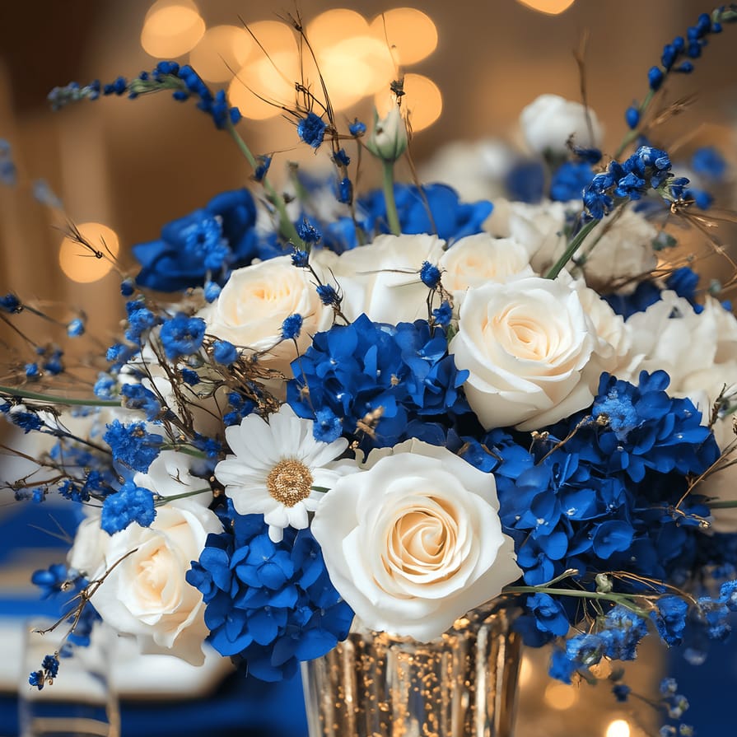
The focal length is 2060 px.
Q1. Report the depth value at the white rose at (415, 540). Answer in inches. Leave out the unit.
A1. 30.9

Q2. Along the viewing direction, how far away is pixel (415, 494)? Answer in inches. Leave out the unit.
A2. 30.8

Q3. What's the camera depth reading for pixel (436, 604)? Answer in inches. Leave out the unit.
A3. 30.8

Q4. camera to pixel (537, 491) distance pls
Answer in inches. Leave out the unit.
A4. 31.9

Q5. How far is pixel (415, 494) away from the white rose at (415, 540)? Answer in inches. Leave out the unit.
A5. 0.7

Q6. In this picture, how far from the camera is pixel (261, 574)? Answer in inches. Leave out the unit.
A6. 31.8

